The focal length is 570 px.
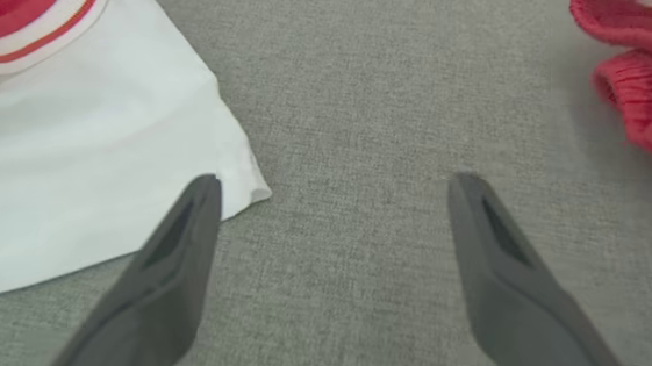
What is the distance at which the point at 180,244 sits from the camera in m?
0.091

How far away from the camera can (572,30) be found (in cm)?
27.5

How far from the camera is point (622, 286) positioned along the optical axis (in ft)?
0.568

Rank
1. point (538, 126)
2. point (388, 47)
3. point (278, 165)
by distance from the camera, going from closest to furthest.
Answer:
point (278, 165)
point (538, 126)
point (388, 47)

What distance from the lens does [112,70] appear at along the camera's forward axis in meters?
0.216

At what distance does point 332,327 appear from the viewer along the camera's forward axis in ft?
0.529

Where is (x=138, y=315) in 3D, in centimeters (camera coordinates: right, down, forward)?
(-2.6, 1.9, 7.9)

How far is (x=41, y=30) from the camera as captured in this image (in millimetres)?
220

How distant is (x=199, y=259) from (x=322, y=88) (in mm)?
146

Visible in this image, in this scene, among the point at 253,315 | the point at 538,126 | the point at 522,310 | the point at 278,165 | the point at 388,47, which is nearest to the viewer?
the point at 522,310

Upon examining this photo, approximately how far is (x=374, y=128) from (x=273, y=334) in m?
0.090

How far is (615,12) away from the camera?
8.40 inches

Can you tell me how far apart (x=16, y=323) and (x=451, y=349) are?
0.122 m

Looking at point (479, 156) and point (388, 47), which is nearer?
point (479, 156)

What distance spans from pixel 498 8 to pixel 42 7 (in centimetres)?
21.3

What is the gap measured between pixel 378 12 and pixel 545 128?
10.4cm

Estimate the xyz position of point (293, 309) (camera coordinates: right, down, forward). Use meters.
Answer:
(-0.009, 0.037, 0.164)

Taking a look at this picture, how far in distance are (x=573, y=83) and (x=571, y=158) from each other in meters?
0.050

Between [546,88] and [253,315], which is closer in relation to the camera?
[253,315]

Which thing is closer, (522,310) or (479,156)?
(522,310)

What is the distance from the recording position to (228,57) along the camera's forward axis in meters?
0.242

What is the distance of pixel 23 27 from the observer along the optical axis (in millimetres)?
220

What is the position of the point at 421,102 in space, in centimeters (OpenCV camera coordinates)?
(3.9, -3.2, 22.6)
